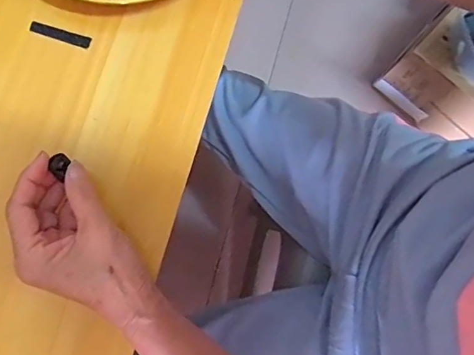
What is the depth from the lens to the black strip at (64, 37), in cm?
39.7
